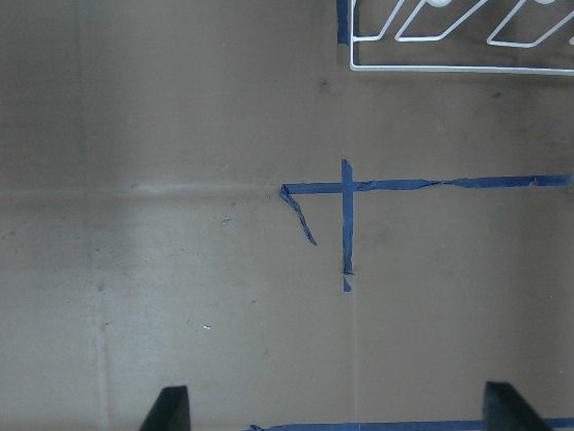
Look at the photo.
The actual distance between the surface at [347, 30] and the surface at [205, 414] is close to 40.0cm.
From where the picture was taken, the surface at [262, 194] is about 46.6cm away.
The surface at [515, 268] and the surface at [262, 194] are 25.6cm apart.
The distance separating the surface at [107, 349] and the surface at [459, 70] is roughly 43.7cm.
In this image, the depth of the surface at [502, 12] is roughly 44.4cm.
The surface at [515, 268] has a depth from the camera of 46.0cm.
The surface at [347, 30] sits 45.2cm from the camera.
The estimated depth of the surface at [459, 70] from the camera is 44.9cm.
